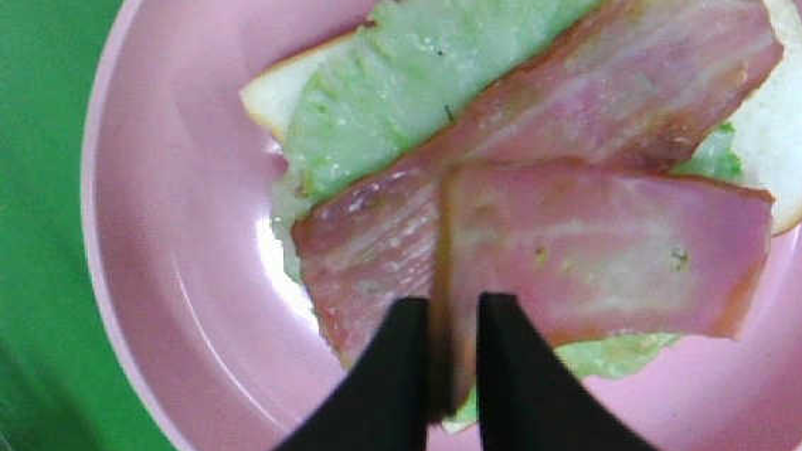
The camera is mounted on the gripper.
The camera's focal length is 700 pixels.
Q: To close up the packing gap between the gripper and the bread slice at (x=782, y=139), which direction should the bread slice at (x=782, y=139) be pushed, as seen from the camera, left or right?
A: left
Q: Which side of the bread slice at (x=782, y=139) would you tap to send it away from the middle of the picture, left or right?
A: left
